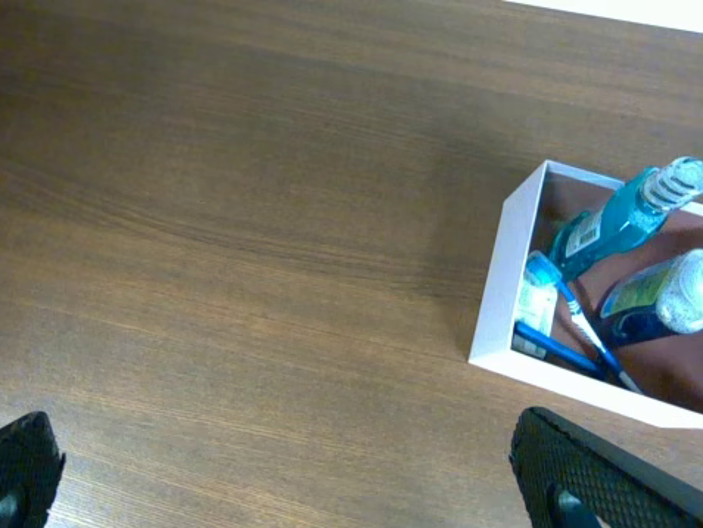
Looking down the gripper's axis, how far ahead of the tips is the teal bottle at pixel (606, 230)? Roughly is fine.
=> About 31 centimeters.
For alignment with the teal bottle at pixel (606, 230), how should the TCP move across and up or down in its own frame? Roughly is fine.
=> Move the gripper 27 centimeters to the right and 8 centimeters down.
